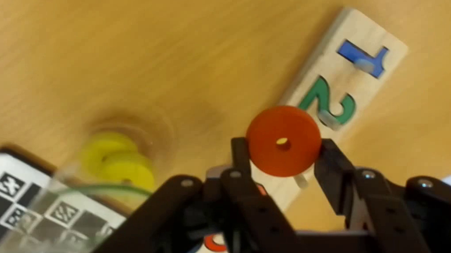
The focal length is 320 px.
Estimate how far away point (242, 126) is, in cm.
23.3
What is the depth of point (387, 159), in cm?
26.8
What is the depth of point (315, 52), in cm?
21.4
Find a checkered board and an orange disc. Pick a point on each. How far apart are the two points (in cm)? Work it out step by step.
Checkered board: pixel (72, 218), depth ≈ 23.2 cm
Orange disc: pixel (282, 132), depth ≈ 15.7 cm
Difference across the image ≈ 15.2 cm
Depth difference = 23.2 − 15.7 = 7.5 cm
Total distance = √(difference across the image² + depth difference²) = √(15.2² + 7.5²) = 16.9 cm
